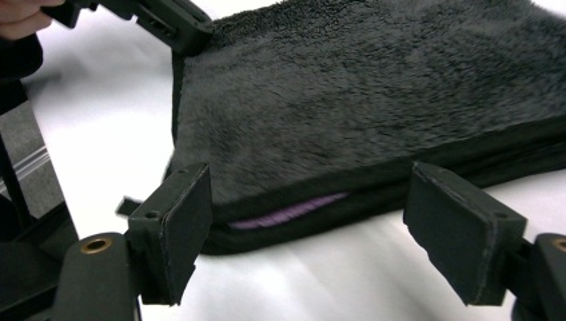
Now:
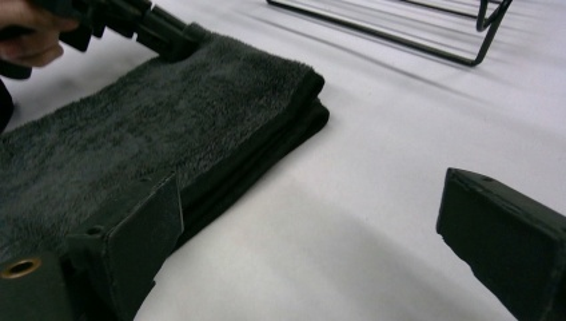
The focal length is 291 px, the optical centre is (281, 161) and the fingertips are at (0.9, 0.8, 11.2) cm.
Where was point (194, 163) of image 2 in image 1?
[415, 132]
